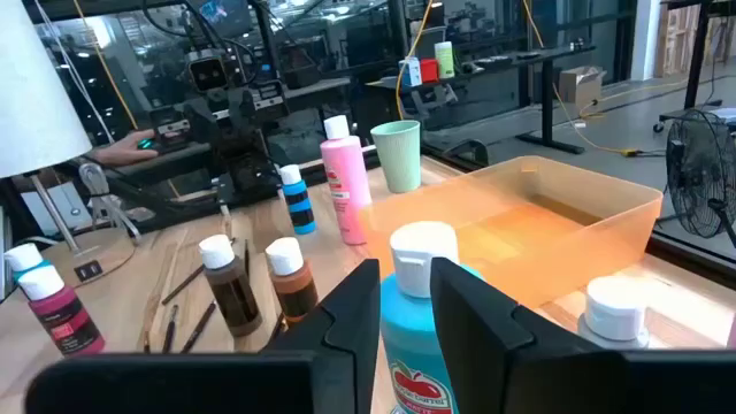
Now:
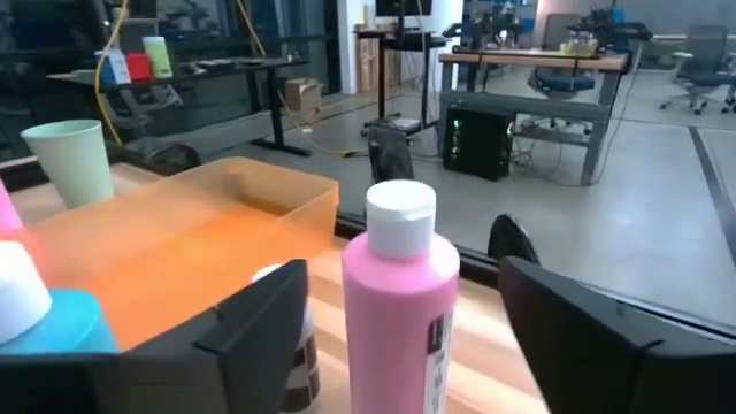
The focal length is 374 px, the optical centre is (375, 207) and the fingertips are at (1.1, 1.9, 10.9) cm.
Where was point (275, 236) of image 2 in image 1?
[579, 244]
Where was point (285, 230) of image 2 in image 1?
[591, 240]
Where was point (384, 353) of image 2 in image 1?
out of view
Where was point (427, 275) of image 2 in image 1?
out of view
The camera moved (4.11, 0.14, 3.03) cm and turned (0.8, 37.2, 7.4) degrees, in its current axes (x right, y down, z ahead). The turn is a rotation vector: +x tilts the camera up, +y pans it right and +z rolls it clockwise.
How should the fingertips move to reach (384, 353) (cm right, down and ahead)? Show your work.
Same point in image 1: out of view, so can't triangulate
Depth ≈ 15.1 cm
Right of the camera = (x − centre x) × depth / focal length = (384 − 375) × 15.1 / 374 = 0.4 cm
Down from the camera = (y − centre y) × depth / focal length = (353 − 207) × 15.1 / 374 = 5.9 cm
Offset = (right, down, depth) − fingertips = (0.4, 5.9, 15.1) − (1.1, 1.9, 10.9) = (-0.7, 4.0, 4.2) cm
Would closing now pinch that exact spot? no
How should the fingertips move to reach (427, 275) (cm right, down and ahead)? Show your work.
Same point in image 1: out of view, so can't triangulate
Depth ≈ 13.9 cm
Right of the camera = (x − centre x) × depth / focal length = (427 − 375) × 13.9 / 374 = 1.9 cm
Down from the camera = (y − centre y) × depth / focal length = (275 − 207) × 13.9 / 374 = 2.5 cm
Offset = (right, down, depth) − fingertips = (1.9, 2.5, 13.9) − (1.1, 1.9, 10.9) = (0.8, 0.6, 3.0) cm
Would closing now pinch that exact spot? no
